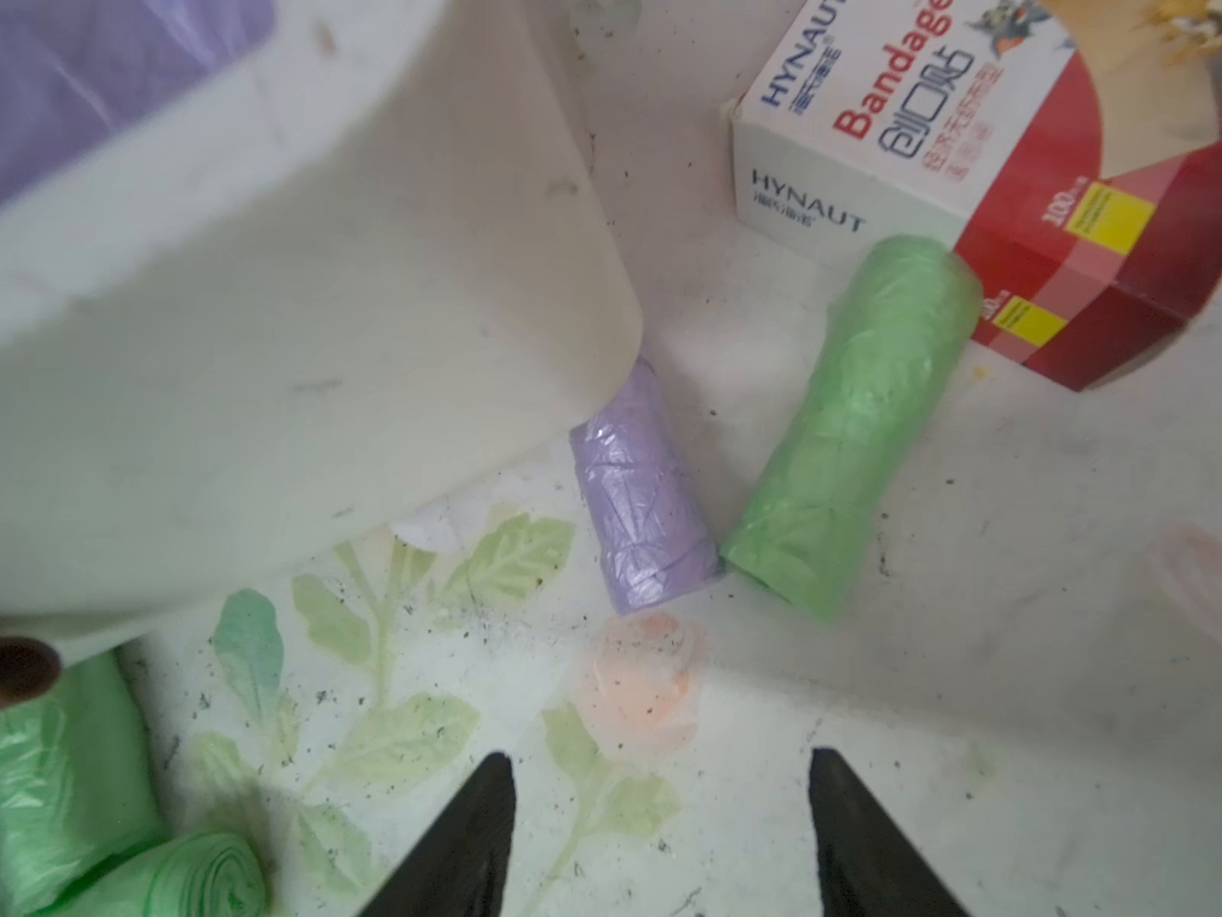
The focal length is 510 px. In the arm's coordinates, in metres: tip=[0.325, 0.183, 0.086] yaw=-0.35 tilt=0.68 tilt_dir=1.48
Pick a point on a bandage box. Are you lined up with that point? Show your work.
Bandage box: at (1081, 138)
Going straight down, the gripper lands at: (710, 690)
Gap right in the picture ≈ 0.104 m
Gap up in the picture ≈ 0.140 m
Picture right, in the arm's axes = (cos(yaw), sin(yaw)) = (cos(-0.35), sin(-0.35)) = (0.939, -0.343)
Picture up, in the arm's axes = (-sin(yaw), cos(yaw)) = (0.343, 0.939)
Move = gap right × picture right + gap up × picture up = 0.104 × (0.939, -0.343) + 0.140 × (0.343, 0.939) = (0.146, 0.096) m
Target = tip + move = (0.325, 0.183) + (0.146, 0.096) = (0.471, 0.279) m
Length of the move = √(0.146² + 0.096²) = 0.175 m
Lined up (within 0.02 m)? 0.175 ≥ 0.02, so no
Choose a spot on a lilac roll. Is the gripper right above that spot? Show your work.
Lilac roll: at (659, 552)
Going straight down, the gripper lands at: (710, 690)
Gap right in the picture ≈ -0.012 m
Gap up in the picture ≈ 0.040 m
Picture right, in the arm's axes = (cos(yaw), sin(yaw)) = (cos(-0.35), sin(-0.35)) = (0.939, -0.343)
Picture up, in the arm's axes = (-sin(yaw), cos(yaw)) = (0.343, 0.939)
Move = gap right × picture right + gap up × picture up = -0.012 × (0.939, -0.343) + 0.040 × (0.343, 0.939) = (0.002, 0.042) m
Target = tip + move = (0.325, 0.183) + (0.002, 0.042) = (0.327, 0.225) m
Length of the move = √(0.002² + 0.042²) = 0.042 m
Lined up (within 0.02 m)? 0.042 ≥ 0.02, so no
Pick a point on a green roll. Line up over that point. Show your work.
Green roll: at (903, 319)
Going straight down, the gripper lands at: (710, 690)
Gap right in the picture ≈ 0.059 m
Gap up in the picture ≈ 0.100 m
Picture right, in the arm's axes = (cos(yaw), sin(yaw)) = (cos(-0.35), sin(-0.35)) = (0.939, -0.343)
Picture up, in the arm's axes = (-sin(yaw), cos(yaw)) = (0.343, 0.939)
Move = gap right × picture right + gap up × picture up = 0.059 × (0.939, -0.343) + 0.100 × (0.343, 0.939) = (0.090, 0.074) m
Target = tip + move = (0.325, 0.183) + (0.090, 0.074) = (0.415, 0.257) m
Length of the move = √(0.090² + 0.074²) = 0.117 m
Lined up before the move (within 0.02 m)? 0.117 ≥ 0.02, so no
